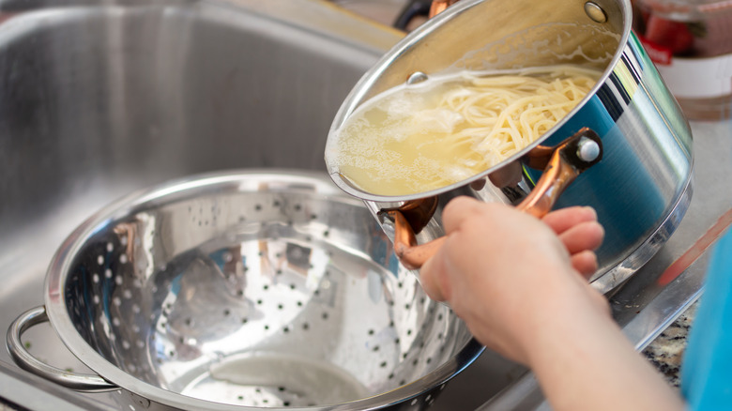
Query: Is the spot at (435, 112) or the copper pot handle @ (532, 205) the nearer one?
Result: The copper pot handle @ (532, 205).
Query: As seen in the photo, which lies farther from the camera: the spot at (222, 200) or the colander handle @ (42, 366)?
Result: The spot at (222, 200).
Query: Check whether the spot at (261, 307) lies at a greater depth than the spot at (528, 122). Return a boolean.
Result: True
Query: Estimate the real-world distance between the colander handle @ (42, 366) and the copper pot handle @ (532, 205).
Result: 12.1 in.
